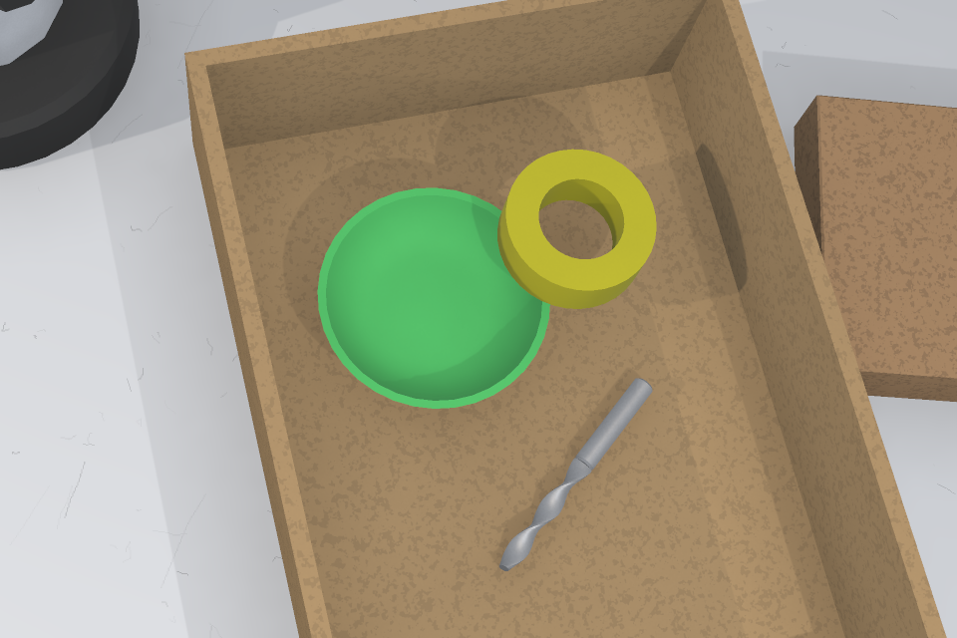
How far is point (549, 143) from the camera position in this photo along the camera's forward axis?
657 mm

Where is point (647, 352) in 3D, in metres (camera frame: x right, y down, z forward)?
(0.065, 0.013, 0.634)

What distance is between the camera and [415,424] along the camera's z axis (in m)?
0.61

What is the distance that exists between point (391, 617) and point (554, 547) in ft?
0.21

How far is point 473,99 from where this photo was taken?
0.65 m

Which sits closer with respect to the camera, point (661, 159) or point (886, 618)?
point (886, 618)

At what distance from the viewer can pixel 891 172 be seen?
2.099 feet

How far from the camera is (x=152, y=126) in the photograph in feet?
2.10

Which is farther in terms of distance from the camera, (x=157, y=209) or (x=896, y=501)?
(x=157, y=209)

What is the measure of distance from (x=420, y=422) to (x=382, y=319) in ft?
0.14

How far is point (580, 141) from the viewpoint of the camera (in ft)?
2.16

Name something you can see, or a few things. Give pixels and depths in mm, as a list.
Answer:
- bowl [428,300]: 626 mm

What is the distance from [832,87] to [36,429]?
0.34 metres

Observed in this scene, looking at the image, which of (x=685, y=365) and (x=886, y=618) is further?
(x=685, y=365)

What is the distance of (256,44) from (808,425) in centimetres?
24.0

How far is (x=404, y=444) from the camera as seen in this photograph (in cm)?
61.1

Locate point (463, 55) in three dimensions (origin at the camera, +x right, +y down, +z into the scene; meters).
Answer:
(-0.006, -0.097, 0.612)

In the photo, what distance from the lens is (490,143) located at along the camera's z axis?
2.145 ft
